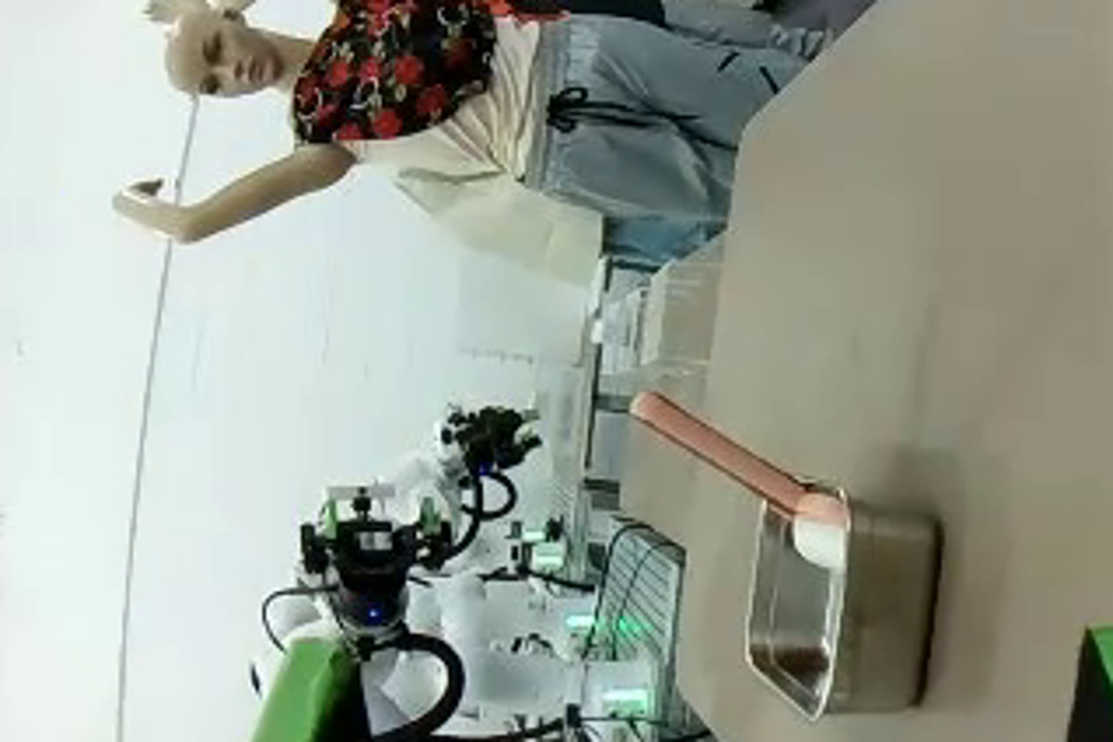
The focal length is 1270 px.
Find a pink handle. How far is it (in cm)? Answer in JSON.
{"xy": [733, 463], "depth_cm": 71.6}
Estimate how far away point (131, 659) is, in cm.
389.3
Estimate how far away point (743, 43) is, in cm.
194.7
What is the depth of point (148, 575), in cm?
393.3
